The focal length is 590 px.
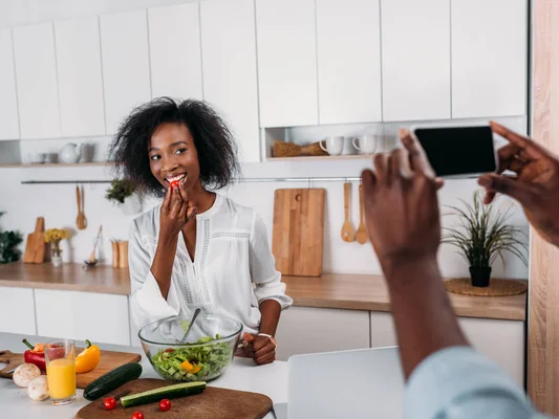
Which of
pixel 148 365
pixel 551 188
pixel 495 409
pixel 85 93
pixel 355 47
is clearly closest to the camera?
pixel 495 409

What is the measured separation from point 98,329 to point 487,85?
2.30m

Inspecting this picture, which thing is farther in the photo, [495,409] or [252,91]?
[252,91]

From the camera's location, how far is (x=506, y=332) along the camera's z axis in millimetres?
2404

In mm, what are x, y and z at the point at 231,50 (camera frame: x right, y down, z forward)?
(-243, -801, 2960)

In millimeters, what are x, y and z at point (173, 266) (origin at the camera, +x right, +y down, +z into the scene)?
(-339, 183, 1878)

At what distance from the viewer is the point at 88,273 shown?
11.3 feet

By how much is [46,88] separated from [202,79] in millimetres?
1034

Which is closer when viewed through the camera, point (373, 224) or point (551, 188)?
point (373, 224)

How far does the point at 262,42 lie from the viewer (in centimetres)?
289

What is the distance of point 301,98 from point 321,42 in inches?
11.1

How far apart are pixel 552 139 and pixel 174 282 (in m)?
1.51

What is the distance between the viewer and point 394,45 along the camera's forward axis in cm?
268

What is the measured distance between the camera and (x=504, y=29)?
98.8 inches

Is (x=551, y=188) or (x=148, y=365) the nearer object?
(x=551, y=188)

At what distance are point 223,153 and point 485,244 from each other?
1.37 meters

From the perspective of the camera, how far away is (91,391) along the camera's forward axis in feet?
4.47

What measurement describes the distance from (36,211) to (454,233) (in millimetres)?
2683

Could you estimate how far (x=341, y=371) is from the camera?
47.5 inches

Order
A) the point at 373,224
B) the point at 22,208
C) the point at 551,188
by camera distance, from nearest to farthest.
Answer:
the point at 373,224
the point at 551,188
the point at 22,208

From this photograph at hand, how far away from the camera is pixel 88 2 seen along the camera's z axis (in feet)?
11.8

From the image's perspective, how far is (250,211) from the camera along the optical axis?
6.72 ft

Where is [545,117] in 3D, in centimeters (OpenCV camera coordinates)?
(101, -35, 225)
